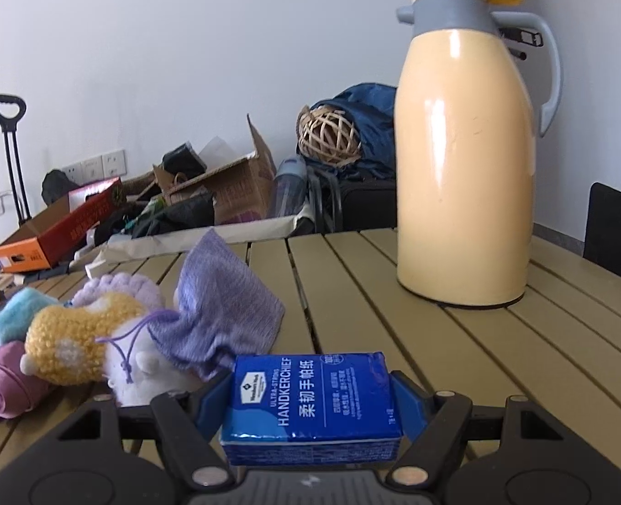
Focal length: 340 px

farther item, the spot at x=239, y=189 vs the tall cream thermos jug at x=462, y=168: spot at x=239, y=189
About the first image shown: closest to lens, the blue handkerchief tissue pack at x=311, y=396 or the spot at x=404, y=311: blue handkerchief tissue pack at x=311, y=396
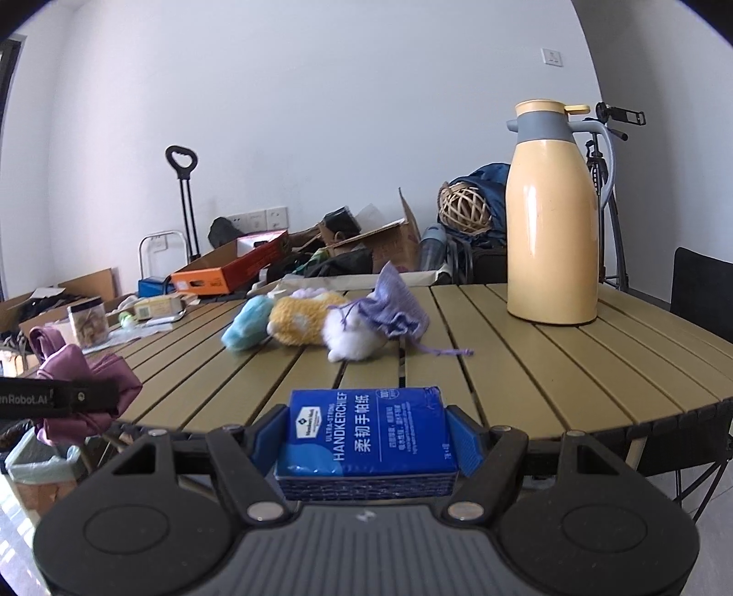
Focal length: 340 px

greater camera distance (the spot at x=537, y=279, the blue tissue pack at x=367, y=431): spot at x=537, y=279
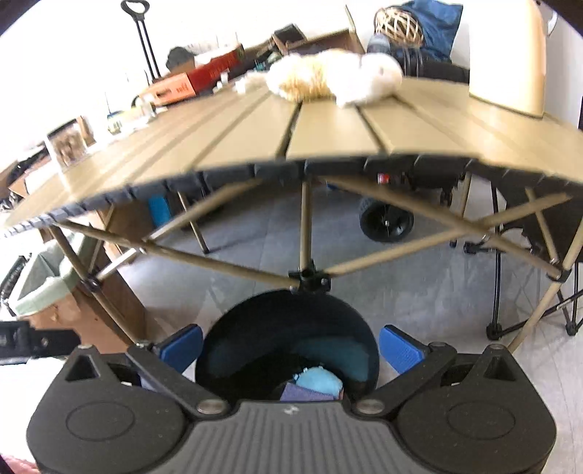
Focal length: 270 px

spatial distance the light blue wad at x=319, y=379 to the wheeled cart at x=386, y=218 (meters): 0.497
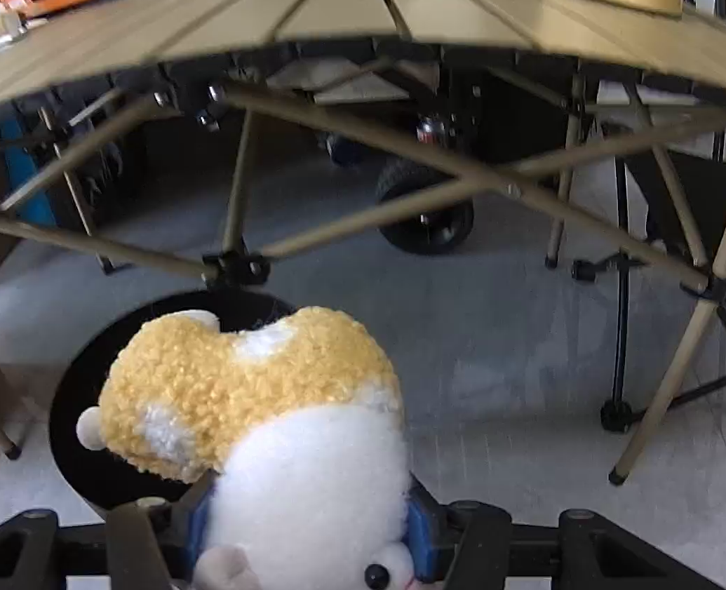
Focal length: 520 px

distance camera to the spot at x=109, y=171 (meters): 0.844
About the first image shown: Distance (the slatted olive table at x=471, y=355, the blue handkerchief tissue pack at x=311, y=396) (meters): 0.154
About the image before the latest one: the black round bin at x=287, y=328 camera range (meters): 0.430
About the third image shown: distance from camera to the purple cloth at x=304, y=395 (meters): 0.447
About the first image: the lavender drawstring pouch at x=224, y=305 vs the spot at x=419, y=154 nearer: lavender drawstring pouch at x=224, y=305
